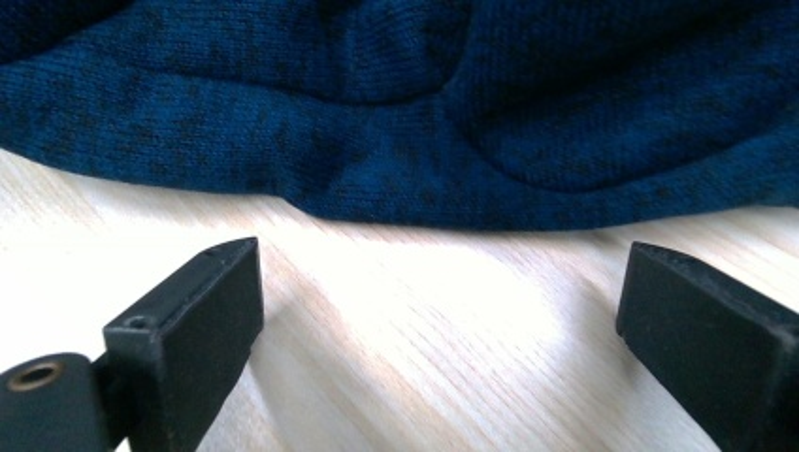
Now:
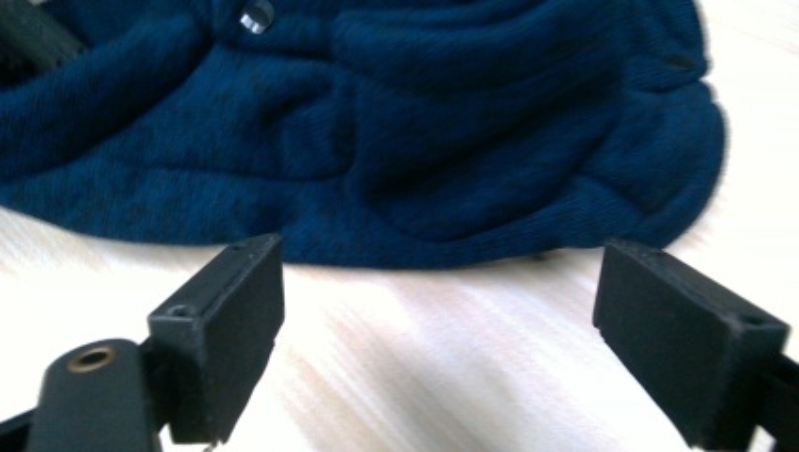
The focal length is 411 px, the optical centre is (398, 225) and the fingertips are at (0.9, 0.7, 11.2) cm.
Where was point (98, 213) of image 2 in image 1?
[82, 135]
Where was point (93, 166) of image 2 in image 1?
[71, 63]
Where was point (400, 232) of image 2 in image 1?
[514, 178]
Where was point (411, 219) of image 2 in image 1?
[532, 159]
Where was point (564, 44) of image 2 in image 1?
out of view
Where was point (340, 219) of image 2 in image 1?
[425, 159]
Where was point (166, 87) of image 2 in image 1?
out of view
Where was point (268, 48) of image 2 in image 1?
out of view
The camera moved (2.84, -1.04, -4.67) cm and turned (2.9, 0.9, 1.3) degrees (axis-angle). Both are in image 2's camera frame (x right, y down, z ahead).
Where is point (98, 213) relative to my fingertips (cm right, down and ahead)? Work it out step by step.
Match in image 1: (82, 135)
Lens distortion: small
Corrected for the turn = (82, 135) rotated by (-2.9, -0.9, -1.3) degrees = (73, 163)
Disparity in y = 163 - 213 = -50 px
Pixels from centre = 163 - 225 = -62 px
Depth = (focal length * move down - pixels from centre * move ahead) / disparity = (411 * (-1.04) - (-62) * (-4.67)) / (-50) = (-427.44 - 289.54) / (-50) = -716.98 / (-50) = 14.3 cm
Right of the camera = (x - centre x) * depth / focal length = (98 - 398) * 14.3 / 411 = -10.4 cm
Down from the camera = (y - centre y) * depth / focal length = (213 - 225) * 14.3 / 411 = -0.4 cm
From the fingertips = (right, down, depth) - fingertips = (-10.4, -0.4, 14.3) - (0.9, 0.7, 11.2) = (-11.3, -1.1, 3.1) cm
Between the fingers? no
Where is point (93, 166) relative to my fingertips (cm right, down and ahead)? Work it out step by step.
Match in image 1: (71, 63)
Lens distortion: small
Corrected for the turn = (71, 63) rotated by (-2.9, -0.9, -1.3) degrees = (63, 92)
Disparity in y = 92 - 166 = -74 px
Pixels from centre = 92 - 225 = -133 px
Depth = (focal length * move down - pixels from centre * move ahead) / disparity = (411 * (-1.04) - (-133) * (-4.67)) / (-74) = (-427.44 - 621.11) / (-74) = -1048.55 / (-74) = 14.2 cm
Right of the camera ~ -10.7 cm
Down from the camera ~ -2.1 cm
From the fingertips = (right, down, depth) - fingertips = (-10.7, -2.1, 14.2) - (0.9, 0.7, 11.2) = (-11.6, -2.8, 3.0) cm
Between the fingers? no
